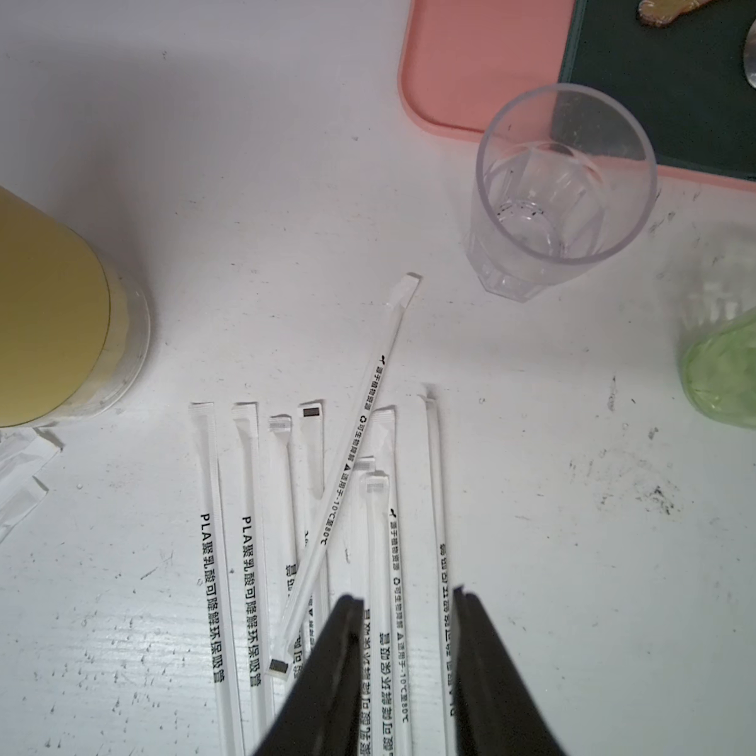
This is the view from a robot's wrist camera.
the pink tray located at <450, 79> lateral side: Right
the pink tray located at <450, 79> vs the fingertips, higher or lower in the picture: Higher
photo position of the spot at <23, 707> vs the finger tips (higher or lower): Lower
